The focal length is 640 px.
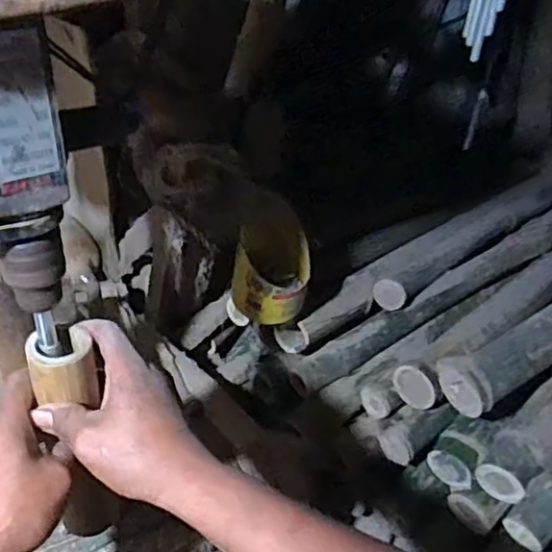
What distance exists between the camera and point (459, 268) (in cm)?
105.0

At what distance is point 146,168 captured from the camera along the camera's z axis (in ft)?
2.65

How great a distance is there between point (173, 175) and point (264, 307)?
0.19 m

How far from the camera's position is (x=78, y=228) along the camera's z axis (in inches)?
40.49

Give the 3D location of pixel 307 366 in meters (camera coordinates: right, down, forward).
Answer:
(0.039, 0.125, 0.897)

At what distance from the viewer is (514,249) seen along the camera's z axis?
3.775ft

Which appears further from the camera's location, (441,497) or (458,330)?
(458,330)

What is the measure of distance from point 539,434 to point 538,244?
0.45 meters

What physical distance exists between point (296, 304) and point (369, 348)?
0.597ft

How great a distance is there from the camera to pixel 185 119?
2.901 feet

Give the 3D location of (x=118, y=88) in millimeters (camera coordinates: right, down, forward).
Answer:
(-219, -258, 866)

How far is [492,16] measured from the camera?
0.67m

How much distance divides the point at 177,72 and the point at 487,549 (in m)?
0.73

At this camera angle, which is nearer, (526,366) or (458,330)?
(526,366)

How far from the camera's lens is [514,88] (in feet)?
7.37

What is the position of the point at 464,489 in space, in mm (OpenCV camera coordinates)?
(231, 267, 831)

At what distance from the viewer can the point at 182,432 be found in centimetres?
40.2

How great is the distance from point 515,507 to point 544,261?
1.721ft

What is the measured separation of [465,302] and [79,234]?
0.64 m

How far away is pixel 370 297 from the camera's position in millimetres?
966
